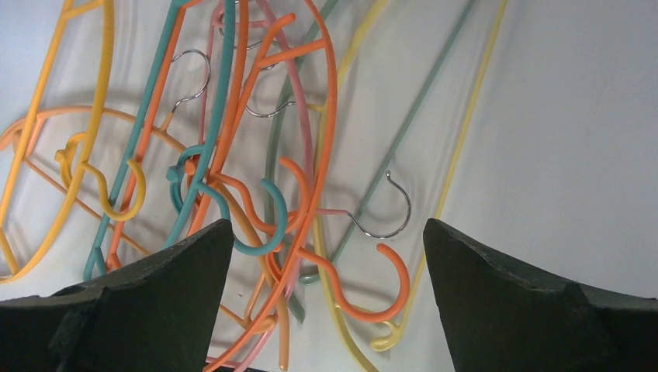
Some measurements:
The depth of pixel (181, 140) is 33.0 cm.
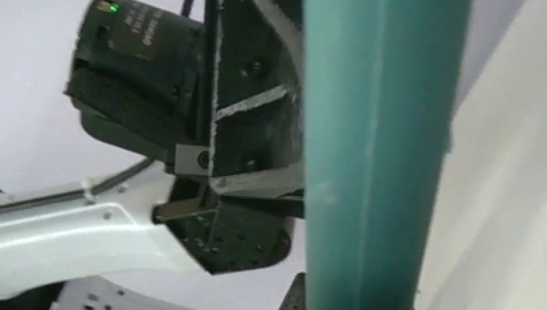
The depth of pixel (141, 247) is 35.8 cm.
